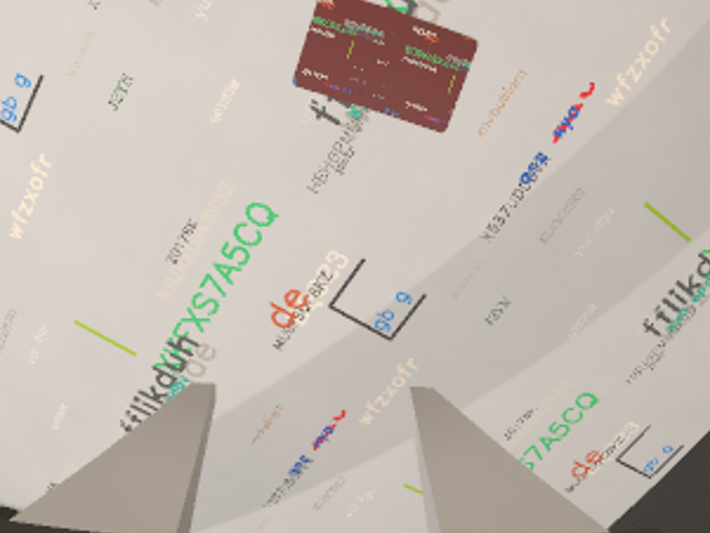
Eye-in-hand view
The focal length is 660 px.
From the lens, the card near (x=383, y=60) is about 13.0 in away.
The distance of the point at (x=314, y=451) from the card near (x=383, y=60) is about 10.3 in.
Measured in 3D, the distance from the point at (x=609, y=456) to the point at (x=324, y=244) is 10.7 in.
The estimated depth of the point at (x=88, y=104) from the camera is 13.1 in.
